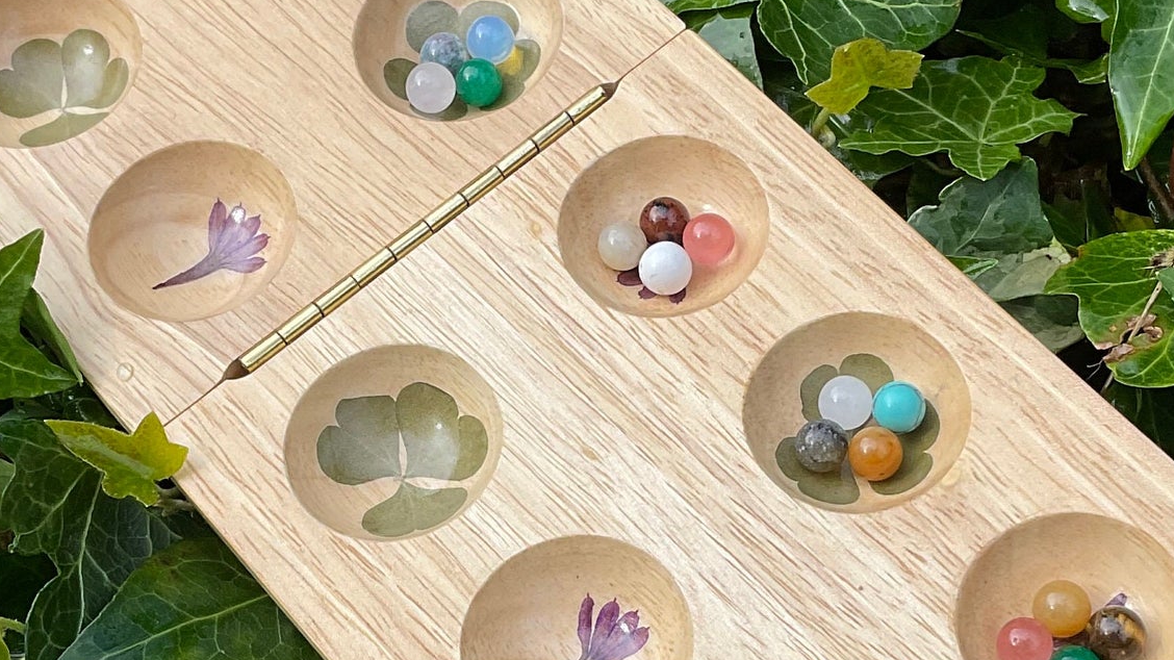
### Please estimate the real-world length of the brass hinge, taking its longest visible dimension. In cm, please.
10.5 centimeters

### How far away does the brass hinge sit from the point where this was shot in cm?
59.3 centimeters

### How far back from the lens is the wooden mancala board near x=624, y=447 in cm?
56.7 centimeters

